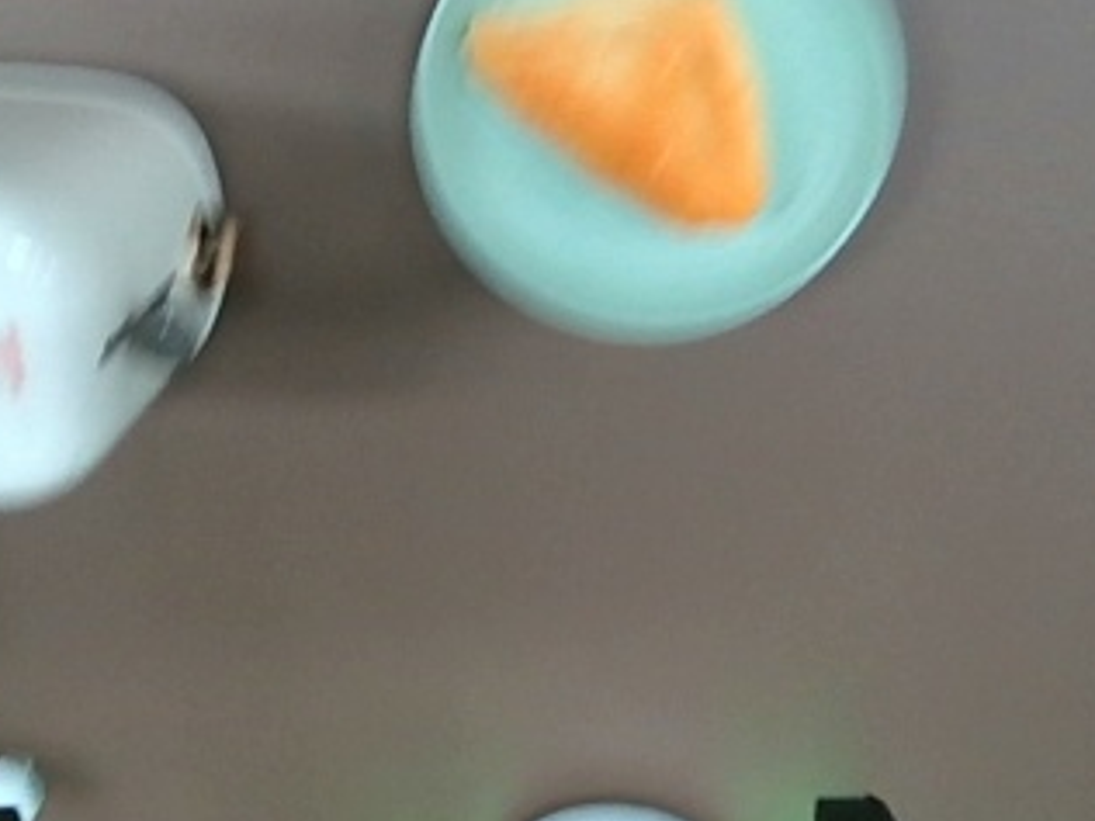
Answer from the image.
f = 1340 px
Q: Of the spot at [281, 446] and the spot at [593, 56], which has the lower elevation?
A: The spot at [281, 446]
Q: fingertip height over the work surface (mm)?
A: 450 mm
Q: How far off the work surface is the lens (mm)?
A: 570 mm
